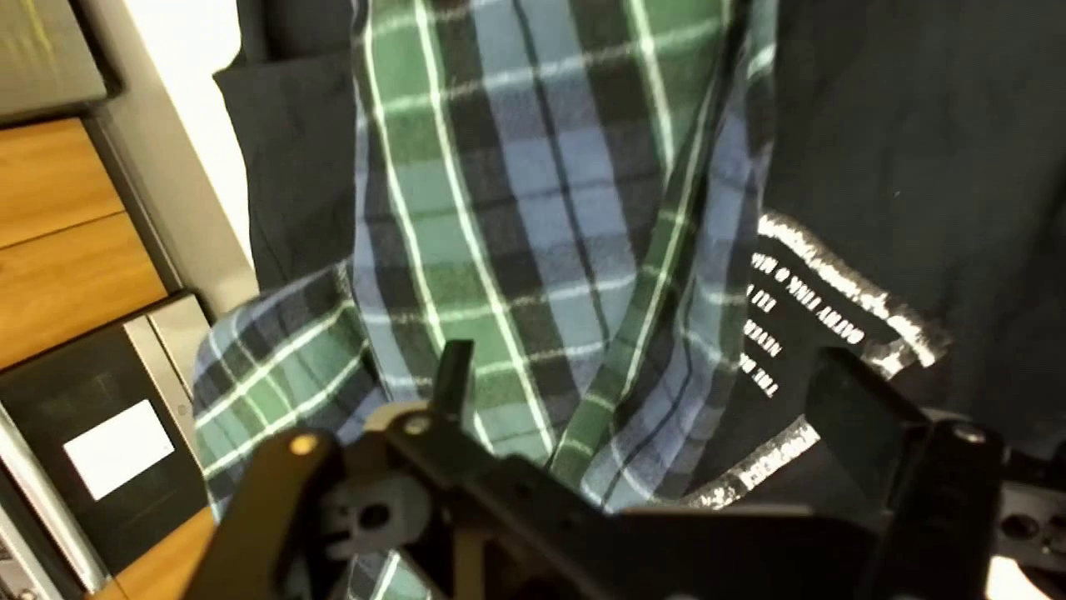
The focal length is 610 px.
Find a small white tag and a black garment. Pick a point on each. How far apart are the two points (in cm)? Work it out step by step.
Small white tag: at (112, 452), depth ≈ 214.9 cm
Black garment: at (286, 80), depth ≈ 34.4 cm
Difference across the image ≈ 149.6 cm
Depth difference = 214.9 - 34.4 = 180.5 cm
Straight-line distance = √(difference across the image² + depth difference²) = √(149.6² + 180.5²) = 234.4 cm
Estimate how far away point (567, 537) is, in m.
0.08
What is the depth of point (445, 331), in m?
0.27
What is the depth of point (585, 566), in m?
0.07
